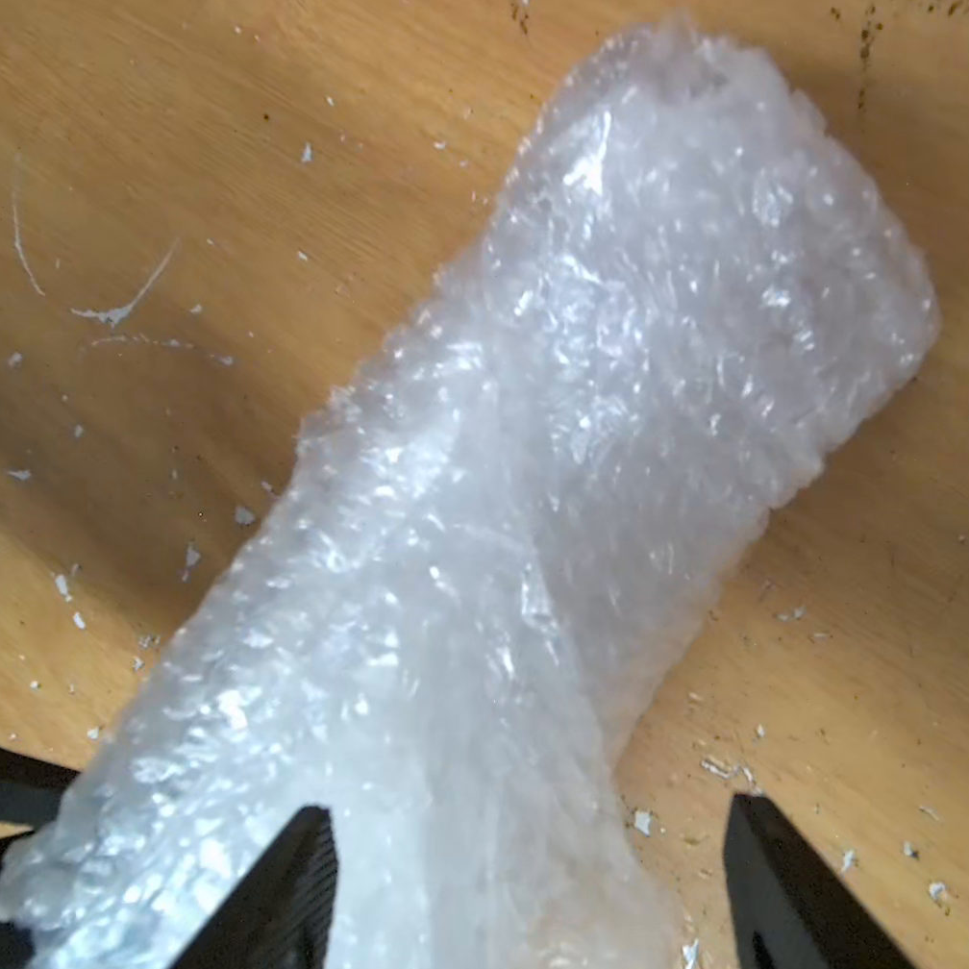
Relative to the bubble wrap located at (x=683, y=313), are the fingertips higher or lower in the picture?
lower

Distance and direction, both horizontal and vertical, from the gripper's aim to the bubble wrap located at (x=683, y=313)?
3.7 cm to the right, 5.2 cm up

